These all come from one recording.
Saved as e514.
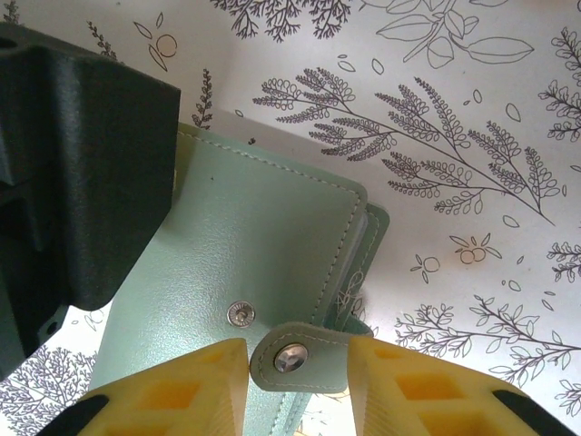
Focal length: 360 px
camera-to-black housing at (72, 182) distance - 6.6 centimetres
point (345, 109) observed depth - 12.0 centimetres
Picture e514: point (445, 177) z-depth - 12.2 centimetres
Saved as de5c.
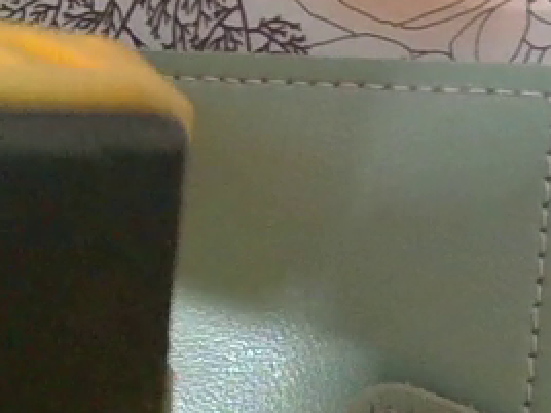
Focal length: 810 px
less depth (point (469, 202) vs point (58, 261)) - Point (58, 261)
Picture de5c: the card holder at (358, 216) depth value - 9.2 centimetres
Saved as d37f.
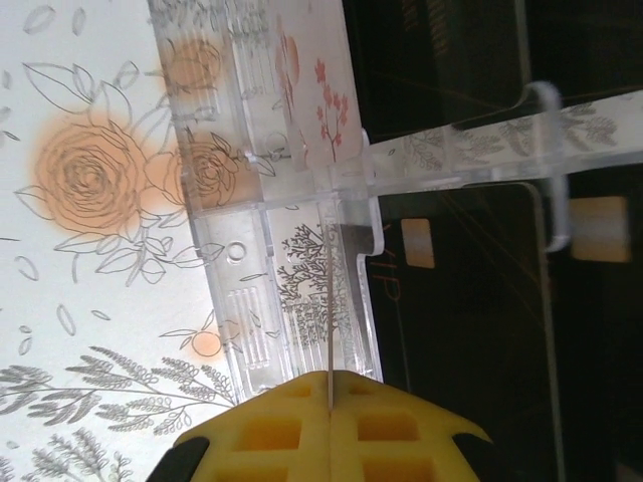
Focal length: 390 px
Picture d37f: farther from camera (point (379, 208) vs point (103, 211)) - Point (103, 211)
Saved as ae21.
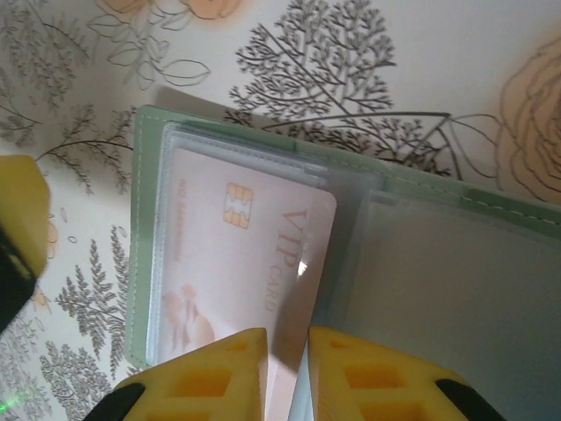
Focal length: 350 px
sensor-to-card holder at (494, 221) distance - 7.6 centimetres
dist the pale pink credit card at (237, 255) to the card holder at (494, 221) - 7.0 centimetres
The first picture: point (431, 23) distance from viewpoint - 11.4 centimetres
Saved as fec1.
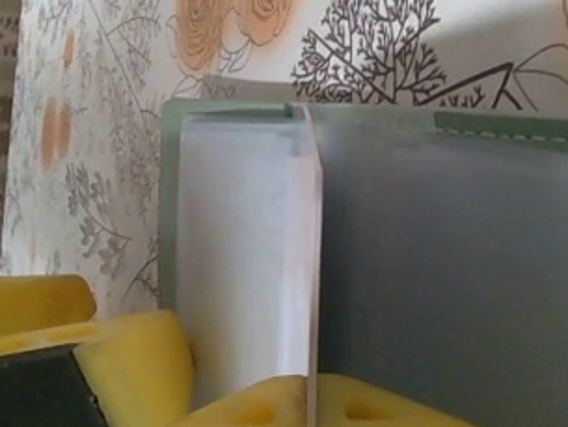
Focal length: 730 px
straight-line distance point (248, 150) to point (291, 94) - 1.8 centimetres
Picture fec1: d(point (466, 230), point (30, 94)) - 40.7 centimetres
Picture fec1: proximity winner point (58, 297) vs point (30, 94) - Point (58, 297)
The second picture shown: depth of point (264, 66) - 9.4 centimetres
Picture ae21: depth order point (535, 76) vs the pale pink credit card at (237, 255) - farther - The pale pink credit card at (237, 255)
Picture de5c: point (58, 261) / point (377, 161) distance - 4.7 centimetres
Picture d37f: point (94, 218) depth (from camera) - 14.9 centimetres
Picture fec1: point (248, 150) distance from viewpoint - 14.0 centimetres
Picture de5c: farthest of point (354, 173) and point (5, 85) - Point (354, 173)
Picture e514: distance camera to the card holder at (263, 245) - 10.9 centimetres
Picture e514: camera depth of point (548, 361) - 13.0 centimetres
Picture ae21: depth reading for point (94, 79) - 13.7 centimetres
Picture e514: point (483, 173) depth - 12.1 centimetres
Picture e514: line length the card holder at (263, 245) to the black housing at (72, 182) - 5.6 centimetres
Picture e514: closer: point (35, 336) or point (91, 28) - Point (35, 336)
